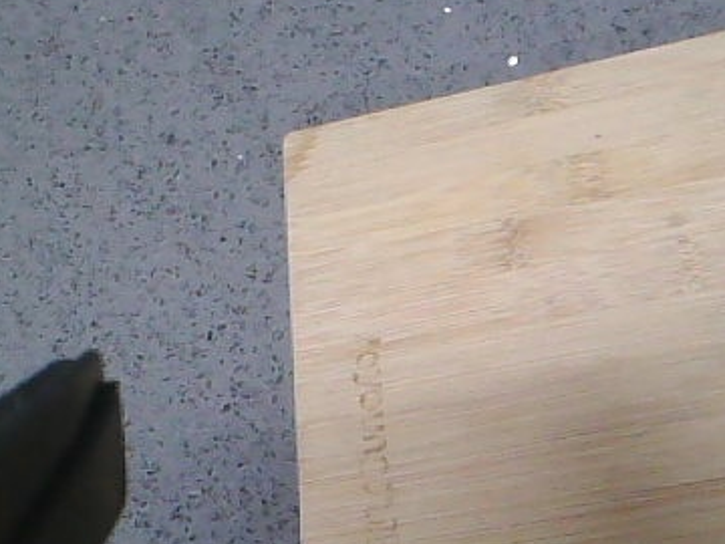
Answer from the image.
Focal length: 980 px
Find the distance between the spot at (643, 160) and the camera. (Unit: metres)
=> 0.326
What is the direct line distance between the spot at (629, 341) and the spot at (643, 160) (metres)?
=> 0.063
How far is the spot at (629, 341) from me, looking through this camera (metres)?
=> 0.307
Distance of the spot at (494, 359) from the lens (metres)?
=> 0.318
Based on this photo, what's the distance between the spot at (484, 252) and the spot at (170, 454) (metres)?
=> 0.131
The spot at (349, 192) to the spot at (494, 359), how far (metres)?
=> 0.083
